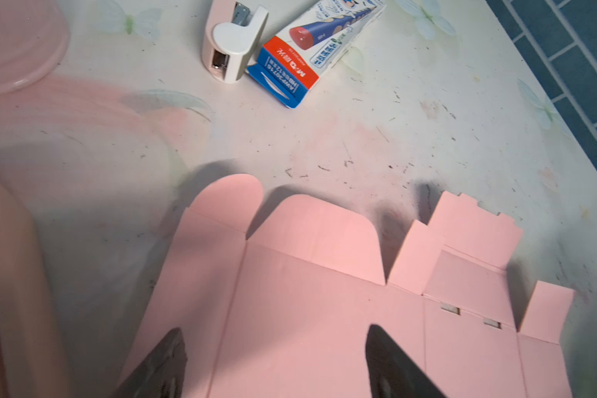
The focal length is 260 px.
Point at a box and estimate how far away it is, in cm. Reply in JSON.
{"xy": [310, 44], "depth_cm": 22.1}
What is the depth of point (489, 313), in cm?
21.6
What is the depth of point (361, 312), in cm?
17.4
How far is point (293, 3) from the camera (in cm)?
25.7
